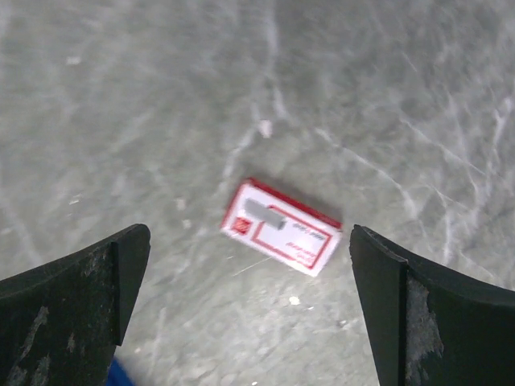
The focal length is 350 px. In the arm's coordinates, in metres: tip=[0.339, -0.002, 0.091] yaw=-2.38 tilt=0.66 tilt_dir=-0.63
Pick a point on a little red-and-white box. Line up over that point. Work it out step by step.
Little red-and-white box: at (271, 223)
Going straight down, the gripper lands at: (269, 196)
Error right in the image ≈ 0.002 m
Error up in the image ≈ -0.017 m
Image right, in the arm's axes = (cos(yaw), sin(yaw)) = (cos(-2.38), sin(-2.38)) = (-0.724, -0.690)
Image up, in the arm's axes = (-sin(yaw), cos(yaw)) = (0.690, -0.724)
Move = error right × image right + error up × image up = 0.002 × (-0.724, -0.690) + (-0.017) × (0.690, -0.724) = (-0.013, 0.011) m
New position = tip + move = (0.339, -0.002) + (-0.013, 0.011) = (0.326, 0.009) m
Length of the move = √((-0.013)² + 0.011²) = 0.017 m
Already lined up (within 0.02 m)? 0.017 < 0.02, so yes
